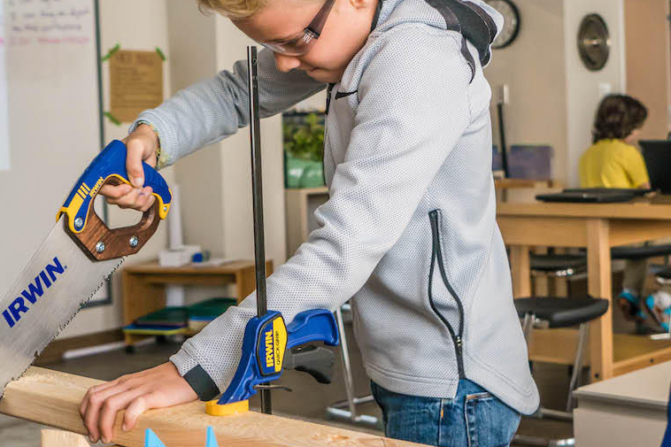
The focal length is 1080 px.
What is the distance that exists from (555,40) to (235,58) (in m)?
2.39

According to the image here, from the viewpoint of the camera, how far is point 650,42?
8.76 metres

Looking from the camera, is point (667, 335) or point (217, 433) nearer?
point (217, 433)

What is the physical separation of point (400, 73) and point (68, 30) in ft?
15.7

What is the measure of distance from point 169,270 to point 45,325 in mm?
4346

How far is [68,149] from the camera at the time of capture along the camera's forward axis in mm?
5697

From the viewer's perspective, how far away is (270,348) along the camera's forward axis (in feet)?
3.80

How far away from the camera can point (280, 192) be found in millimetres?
6350

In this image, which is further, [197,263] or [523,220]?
[197,263]

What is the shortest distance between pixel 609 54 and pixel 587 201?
12.5 ft

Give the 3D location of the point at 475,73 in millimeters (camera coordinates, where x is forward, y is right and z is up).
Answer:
(1291, 167, 179)

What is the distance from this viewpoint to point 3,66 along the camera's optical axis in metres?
5.38

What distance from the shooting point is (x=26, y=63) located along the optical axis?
5.48 meters

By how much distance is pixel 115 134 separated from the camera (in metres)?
5.91

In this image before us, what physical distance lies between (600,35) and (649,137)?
1.65 meters

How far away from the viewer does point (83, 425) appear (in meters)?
1.35

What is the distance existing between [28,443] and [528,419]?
1.89 metres

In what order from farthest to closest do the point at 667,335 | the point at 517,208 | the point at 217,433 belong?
1. the point at 667,335
2. the point at 517,208
3. the point at 217,433

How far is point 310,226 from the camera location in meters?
6.48

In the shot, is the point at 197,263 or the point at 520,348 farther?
the point at 197,263

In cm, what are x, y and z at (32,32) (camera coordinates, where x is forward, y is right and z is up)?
(547, -155, 98)

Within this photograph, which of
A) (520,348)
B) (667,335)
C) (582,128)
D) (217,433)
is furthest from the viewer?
(582,128)

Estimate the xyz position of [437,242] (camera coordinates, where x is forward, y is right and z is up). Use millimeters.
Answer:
(1294, 121, -22)
